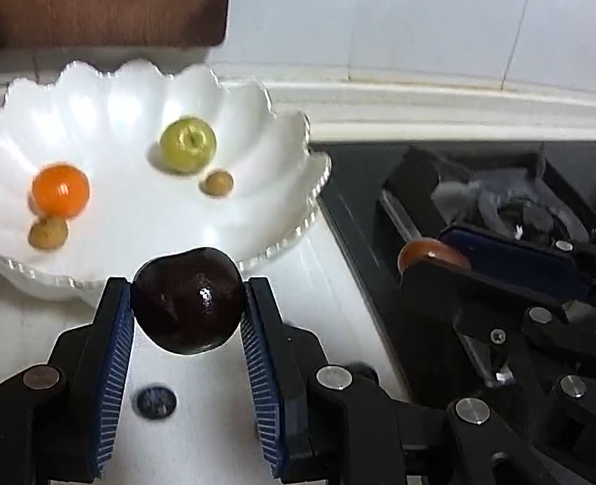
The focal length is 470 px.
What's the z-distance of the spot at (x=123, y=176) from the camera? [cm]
37.1 cm
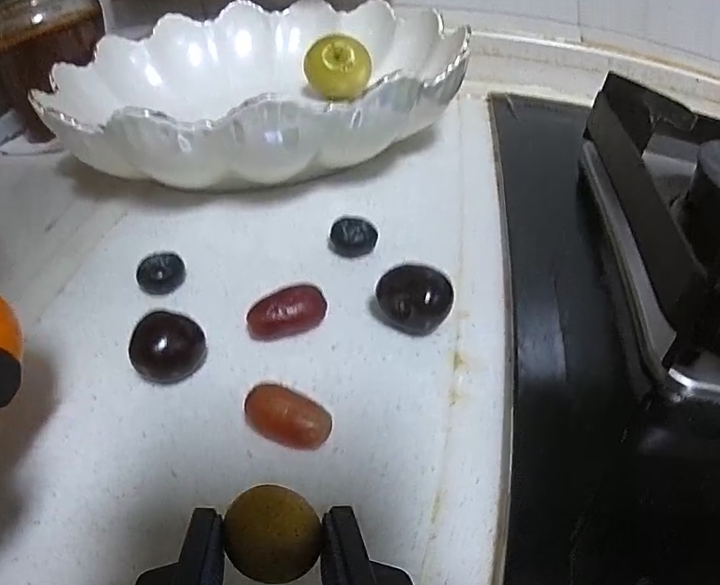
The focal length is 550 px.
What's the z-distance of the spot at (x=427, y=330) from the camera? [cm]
20.6 cm
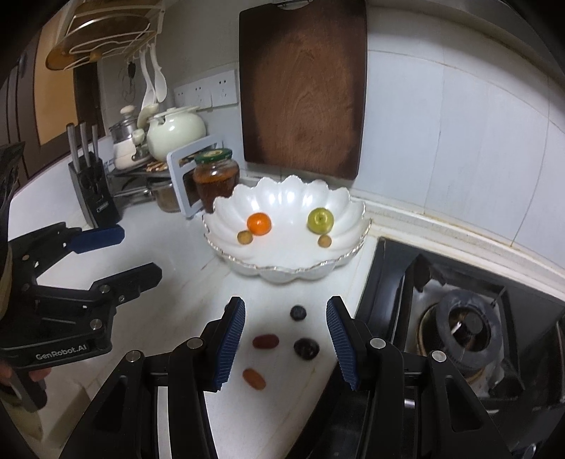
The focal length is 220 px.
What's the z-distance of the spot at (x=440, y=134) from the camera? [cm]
28.2 cm
